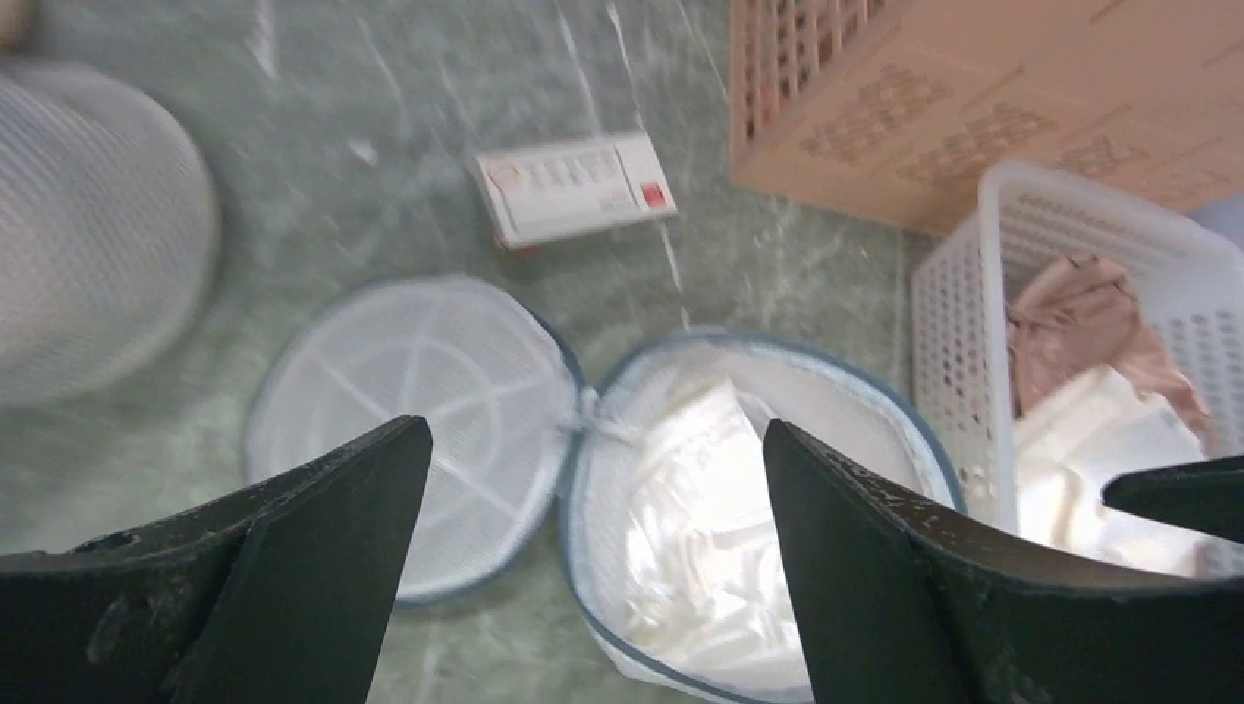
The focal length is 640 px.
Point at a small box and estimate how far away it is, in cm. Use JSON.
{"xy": [568, 189], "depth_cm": 36.3}
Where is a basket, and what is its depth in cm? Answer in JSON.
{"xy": [1048, 216], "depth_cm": 43.1}
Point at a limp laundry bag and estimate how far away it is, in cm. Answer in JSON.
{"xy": [706, 594], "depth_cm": 30.7}
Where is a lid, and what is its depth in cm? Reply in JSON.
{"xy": [429, 348], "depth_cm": 30.4}
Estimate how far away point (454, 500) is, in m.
0.286
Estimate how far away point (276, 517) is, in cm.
8.6
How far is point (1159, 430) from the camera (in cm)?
37.5
